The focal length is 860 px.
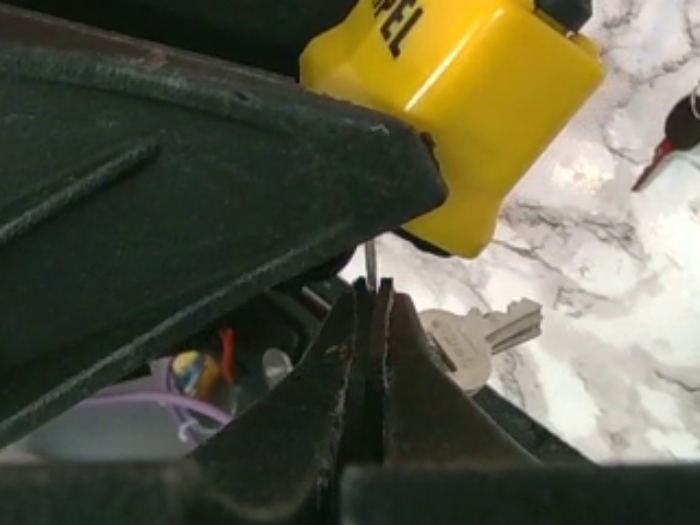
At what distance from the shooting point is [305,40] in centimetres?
15.4

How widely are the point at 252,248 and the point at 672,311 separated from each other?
1.029ft

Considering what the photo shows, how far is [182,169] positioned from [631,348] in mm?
336

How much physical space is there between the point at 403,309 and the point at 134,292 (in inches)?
1.56

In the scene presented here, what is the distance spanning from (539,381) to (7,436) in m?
0.356

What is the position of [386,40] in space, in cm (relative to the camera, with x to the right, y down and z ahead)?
(0.5, -3.2, 12.2)

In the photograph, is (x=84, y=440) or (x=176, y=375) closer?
(x=176, y=375)

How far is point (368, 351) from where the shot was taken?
0.372 ft

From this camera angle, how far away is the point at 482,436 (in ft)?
0.276

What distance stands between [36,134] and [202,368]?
1.876ft

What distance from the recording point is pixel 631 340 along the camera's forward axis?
401 mm

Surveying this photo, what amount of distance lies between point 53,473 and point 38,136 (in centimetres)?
7.9

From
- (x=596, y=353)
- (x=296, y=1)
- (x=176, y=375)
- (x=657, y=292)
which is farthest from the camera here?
(x=176, y=375)

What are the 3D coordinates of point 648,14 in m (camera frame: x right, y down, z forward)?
(0.134, -0.111, 0.370)

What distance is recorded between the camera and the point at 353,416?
0.092m

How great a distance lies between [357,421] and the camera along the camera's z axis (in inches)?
3.57

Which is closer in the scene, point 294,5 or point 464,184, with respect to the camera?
point 464,184

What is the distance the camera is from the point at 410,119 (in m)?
0.112

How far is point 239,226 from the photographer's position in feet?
0.368

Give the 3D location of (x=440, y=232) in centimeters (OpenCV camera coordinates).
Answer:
(1.3, -0.4, 12.0)

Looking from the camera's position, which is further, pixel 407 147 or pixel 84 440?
pixel 84 440

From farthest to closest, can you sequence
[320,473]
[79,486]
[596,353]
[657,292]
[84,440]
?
[84,440] → [596,353] → [657,292] → [320,473] → [79,486]

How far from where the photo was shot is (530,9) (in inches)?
4.19
